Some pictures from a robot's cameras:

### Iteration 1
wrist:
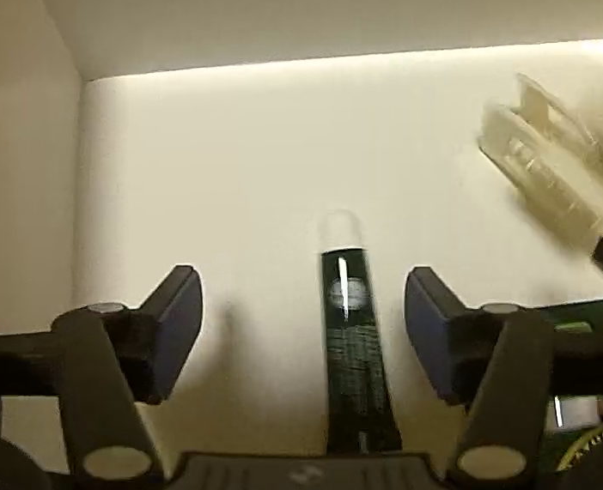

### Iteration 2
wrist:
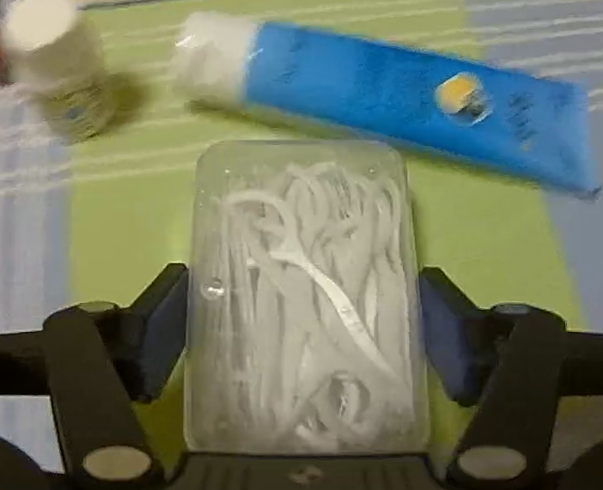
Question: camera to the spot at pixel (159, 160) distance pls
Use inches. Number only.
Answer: 7.8

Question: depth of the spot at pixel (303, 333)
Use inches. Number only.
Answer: 5.3

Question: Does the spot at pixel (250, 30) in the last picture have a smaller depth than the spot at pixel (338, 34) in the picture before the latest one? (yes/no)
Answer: Yes.

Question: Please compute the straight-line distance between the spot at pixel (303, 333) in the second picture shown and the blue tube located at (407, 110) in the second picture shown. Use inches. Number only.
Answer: 3.3

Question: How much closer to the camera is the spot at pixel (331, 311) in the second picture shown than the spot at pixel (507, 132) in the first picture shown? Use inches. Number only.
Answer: 3.8

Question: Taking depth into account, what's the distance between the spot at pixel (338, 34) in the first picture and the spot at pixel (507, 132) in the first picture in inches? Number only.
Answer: 2.9

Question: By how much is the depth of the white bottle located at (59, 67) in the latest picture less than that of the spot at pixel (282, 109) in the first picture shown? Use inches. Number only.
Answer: 2.7

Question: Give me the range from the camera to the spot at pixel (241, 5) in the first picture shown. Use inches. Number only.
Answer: 8.1

